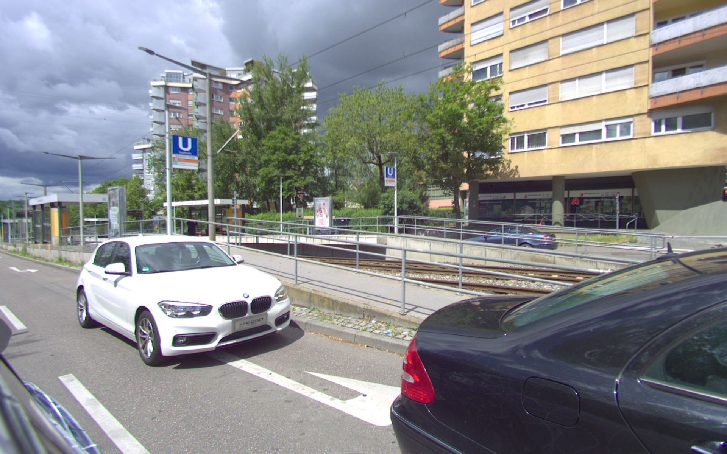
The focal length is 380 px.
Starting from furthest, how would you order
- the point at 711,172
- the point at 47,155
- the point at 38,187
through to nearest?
the point at 38,187, the point at 47,155, the point at 711,172

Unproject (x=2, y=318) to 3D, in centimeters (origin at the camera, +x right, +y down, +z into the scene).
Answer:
(-638, 161, 677)

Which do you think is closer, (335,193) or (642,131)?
(642,131)

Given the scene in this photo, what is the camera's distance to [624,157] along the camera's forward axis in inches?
844

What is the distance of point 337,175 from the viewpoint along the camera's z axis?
65941 millimetres

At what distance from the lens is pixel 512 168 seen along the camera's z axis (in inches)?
1018

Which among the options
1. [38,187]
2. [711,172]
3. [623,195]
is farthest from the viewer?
[38,187]

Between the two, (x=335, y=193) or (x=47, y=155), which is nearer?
(x=47, y=155)

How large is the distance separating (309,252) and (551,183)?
61.6 feet

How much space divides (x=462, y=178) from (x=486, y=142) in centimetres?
269

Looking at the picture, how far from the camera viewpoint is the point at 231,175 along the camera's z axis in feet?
173

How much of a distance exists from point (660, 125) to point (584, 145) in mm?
7045

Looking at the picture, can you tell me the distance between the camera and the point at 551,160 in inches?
950

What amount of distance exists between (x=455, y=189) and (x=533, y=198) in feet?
22.3

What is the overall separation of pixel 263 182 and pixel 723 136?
46199mm

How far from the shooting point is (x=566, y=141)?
2385cm

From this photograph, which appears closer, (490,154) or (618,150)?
(618,150)

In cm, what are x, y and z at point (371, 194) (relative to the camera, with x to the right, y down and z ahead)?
(167, -381, 4768)

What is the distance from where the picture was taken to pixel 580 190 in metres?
26.3

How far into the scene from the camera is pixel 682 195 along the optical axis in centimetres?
2065

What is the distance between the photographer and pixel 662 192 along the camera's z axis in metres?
21.3

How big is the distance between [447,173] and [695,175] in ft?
42.5

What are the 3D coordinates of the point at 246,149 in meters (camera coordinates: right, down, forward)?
(-15.43, -10.32, 52.35)
